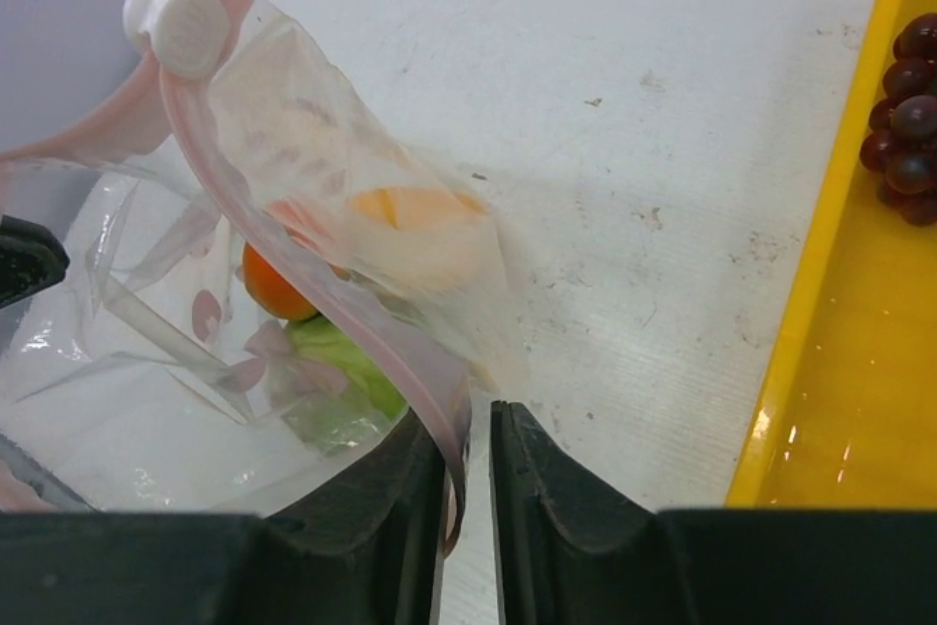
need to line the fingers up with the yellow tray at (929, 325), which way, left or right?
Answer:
Right
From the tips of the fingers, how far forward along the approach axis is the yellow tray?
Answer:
11.7 centimetres
